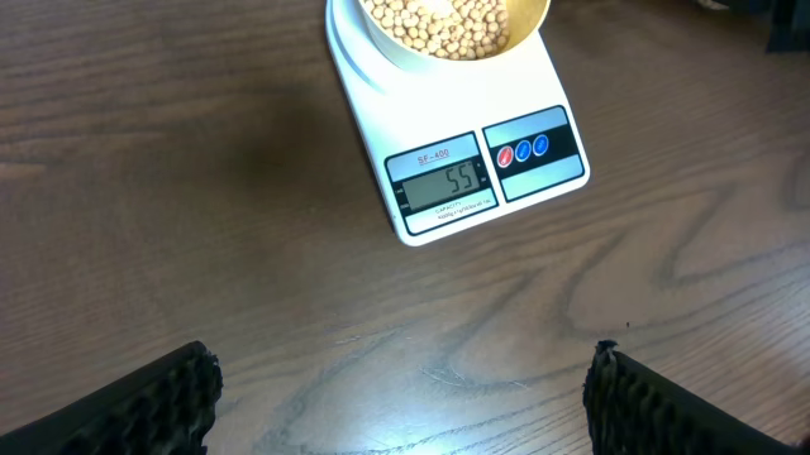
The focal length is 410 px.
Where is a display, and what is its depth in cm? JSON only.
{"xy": [451, 182], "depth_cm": 28.1}
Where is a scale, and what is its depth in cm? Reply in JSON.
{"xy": [471, 134], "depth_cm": 28.3}
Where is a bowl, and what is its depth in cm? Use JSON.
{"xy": [414, 61], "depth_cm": 23.3}
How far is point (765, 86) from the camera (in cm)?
35.9
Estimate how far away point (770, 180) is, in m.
0.344
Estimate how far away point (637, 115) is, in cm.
33.3
